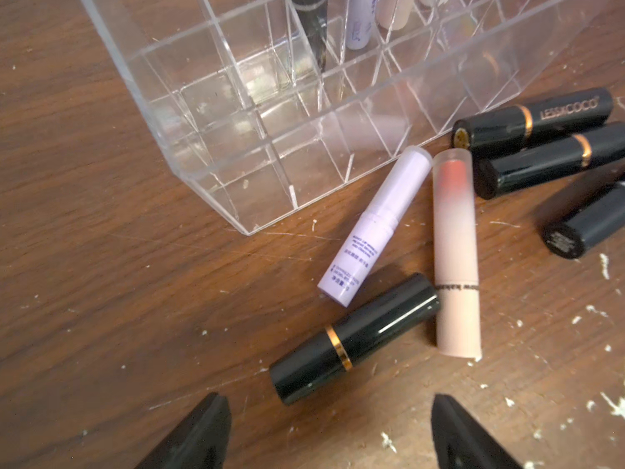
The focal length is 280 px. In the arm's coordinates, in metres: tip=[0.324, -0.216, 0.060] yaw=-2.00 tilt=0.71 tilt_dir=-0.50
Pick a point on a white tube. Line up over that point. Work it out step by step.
White tube: at (372, 232)
Going straight down, the gripper lands at: (323, 382)
Error right in the image ≈ 0.024 m
Error up in the image ≈ 0.061 m
Image right, in the arm's axes = (cos(yaw), sin(yaw)) = (cos(-2.00), sin(-2.00)) = (-0.416, -0.909)
Image up, in the arm's axes = (-sin(yaw), cos(yaw)) = (0.909, -0.416)
Move = error right × image right + error up × image up = 0.024 × (-0.416, -0.909) + 0.061 × (0.909, -0.416) = (0.045, -0.047) m
Target = tip + move = (0.324, -0.216) + (0.045, -0.047) = (0.369, -0.263) m
Distance to move = √(0.045² + (-0.047)²) = 0.065 m
Already lined up (within 0.02 m)? 0.065 ≥ 0.02, so no
